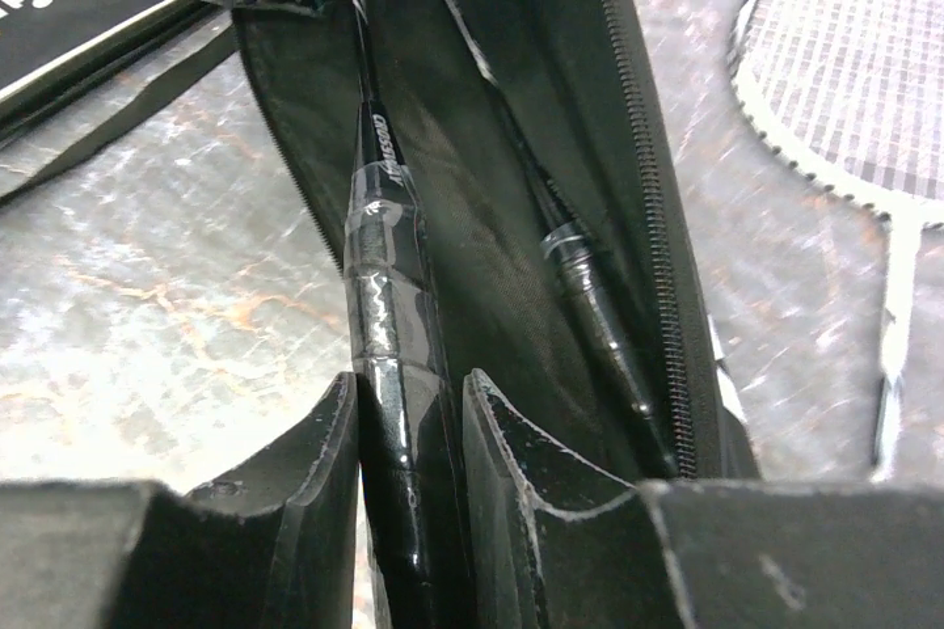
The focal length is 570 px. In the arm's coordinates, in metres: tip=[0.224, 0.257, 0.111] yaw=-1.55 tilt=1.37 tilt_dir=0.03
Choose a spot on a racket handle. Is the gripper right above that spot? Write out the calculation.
Racket handle: pixel (905, 229)
Going straight down, the gripper lands at: (415, 380)
Error right in the picture ≈ 0.230 m
Error up in the picture ≈ 0.107 m
Picture right, in the arm's axes = (cos(yaw), sin(yaw)) = (cos(-1.55), sin(-1.55)) = (0.021, -1.000)
Picture up, in the arm's axes = (-sin(yaw), cos(yaw)) = (1.000, 0.021)
Move = error right * picture right + error up * picture up = 0.230 * (0.021, -1.000) + 0.107 * (1.000, 0.021) = (0.112, -0.228) m
Goal = tip + move = (0.224, 0.257) + (0.112, -0.228) = (0.336, 0.029) m
Length of the move = sqrt(0.112^2 + (-0.228)^2) = 0.254 m
Lined up (within 0.02 m)? 0.254 >= 0.02, so no
